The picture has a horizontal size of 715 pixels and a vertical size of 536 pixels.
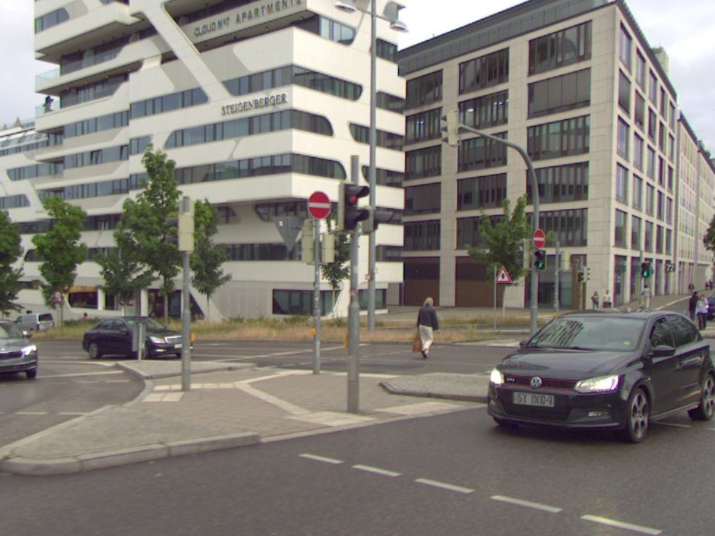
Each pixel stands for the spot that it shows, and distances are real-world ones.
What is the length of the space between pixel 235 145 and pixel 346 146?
849 centimetres

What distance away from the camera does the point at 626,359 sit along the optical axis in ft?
29.2

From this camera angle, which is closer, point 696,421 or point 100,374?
point 696,421

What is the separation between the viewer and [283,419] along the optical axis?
8995 mm

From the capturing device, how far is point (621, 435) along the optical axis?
8839 millimetres

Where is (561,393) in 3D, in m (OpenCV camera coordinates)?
(2.17, 1.33, 8.65)

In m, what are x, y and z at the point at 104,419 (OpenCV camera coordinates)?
(-2.78, 1.61, 7.95)

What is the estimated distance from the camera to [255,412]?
9588 millimetres

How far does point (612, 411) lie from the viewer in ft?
28.1

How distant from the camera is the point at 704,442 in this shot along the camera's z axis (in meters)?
8.62

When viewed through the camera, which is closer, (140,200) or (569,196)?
(140,200)

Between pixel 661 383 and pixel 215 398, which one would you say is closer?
pixel 661 383

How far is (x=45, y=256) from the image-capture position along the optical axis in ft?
141

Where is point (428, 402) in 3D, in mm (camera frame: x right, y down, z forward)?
(992, 1864, 11122)

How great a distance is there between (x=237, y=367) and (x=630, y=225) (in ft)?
183

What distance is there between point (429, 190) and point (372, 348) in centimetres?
5306

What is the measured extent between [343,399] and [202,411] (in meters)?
2.40

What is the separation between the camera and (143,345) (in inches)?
820

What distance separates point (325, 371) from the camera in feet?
52.6

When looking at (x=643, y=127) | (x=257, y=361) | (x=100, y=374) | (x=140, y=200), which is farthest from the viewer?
(x=643, y=127)

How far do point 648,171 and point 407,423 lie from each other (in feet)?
230

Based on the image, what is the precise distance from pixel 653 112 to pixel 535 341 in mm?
71976

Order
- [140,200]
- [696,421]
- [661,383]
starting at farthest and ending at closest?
[140,200]
[696,421]
[661,383]
